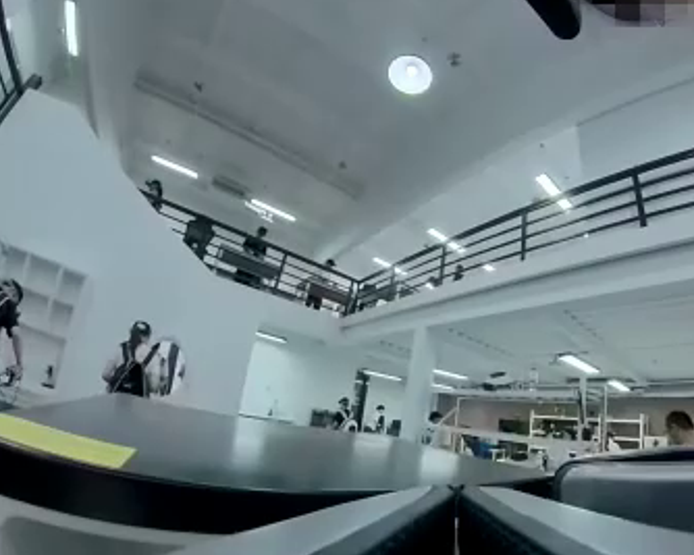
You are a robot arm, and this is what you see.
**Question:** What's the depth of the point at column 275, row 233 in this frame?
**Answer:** The point at column 275, row 233 sits about 7.01 m away.

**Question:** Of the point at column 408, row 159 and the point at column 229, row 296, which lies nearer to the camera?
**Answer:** the point at column 229, row 296

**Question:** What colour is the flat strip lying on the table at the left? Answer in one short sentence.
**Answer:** The strip is yellow.

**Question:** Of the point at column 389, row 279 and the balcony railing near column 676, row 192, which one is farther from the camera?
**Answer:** Probably the point at column 389, row 279.

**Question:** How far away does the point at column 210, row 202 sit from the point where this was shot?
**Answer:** 6.53 m, roughly.

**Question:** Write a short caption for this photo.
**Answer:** Two-level workspace with people around

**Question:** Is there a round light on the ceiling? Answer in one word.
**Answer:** Yes

